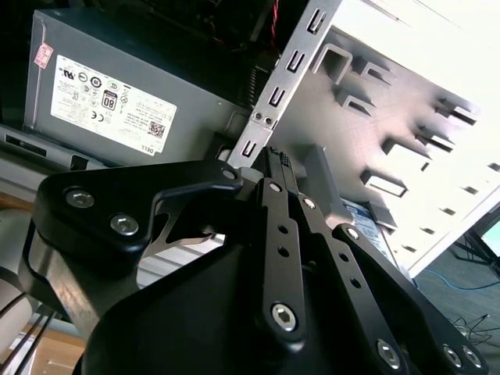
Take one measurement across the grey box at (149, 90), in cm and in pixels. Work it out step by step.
Actual size ≈ 13.3 cm
Endpoints: (28, 80), (236, 98)
Size in pixels = √((236 − 28)² + (98 − 80)²) = 209 px
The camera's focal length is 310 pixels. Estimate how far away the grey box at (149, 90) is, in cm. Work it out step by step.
Depth = focal length × actual size ÷ size in pixels = 310 × 13.3 ÷ 209 = 19.7 cm
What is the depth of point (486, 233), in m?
1.271
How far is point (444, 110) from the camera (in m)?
0.337
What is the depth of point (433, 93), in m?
0.338
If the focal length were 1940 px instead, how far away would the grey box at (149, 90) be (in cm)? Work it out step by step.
Depth = focal length × actual size ÷ size in pixels = 1940 × 13.3 ÷ 209 = 123.5 cm
